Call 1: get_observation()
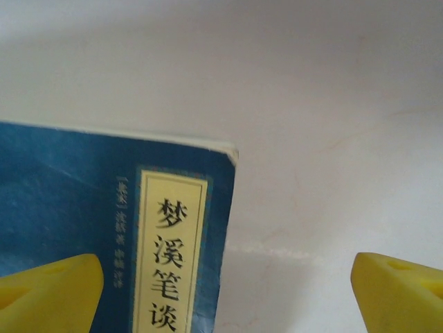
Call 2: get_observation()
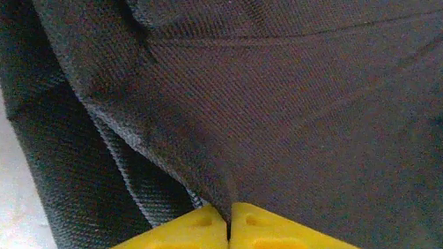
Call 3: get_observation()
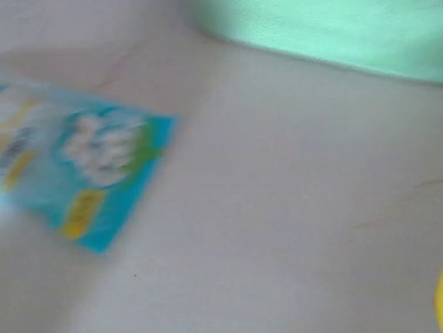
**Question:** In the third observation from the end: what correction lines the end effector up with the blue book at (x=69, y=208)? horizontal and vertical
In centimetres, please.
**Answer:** Left by 7.1 centimetres and up by 0.1 centimetres

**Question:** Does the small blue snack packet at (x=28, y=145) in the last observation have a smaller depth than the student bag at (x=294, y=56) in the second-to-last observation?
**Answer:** No

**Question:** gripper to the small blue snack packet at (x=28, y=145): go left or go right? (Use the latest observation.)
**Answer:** Left

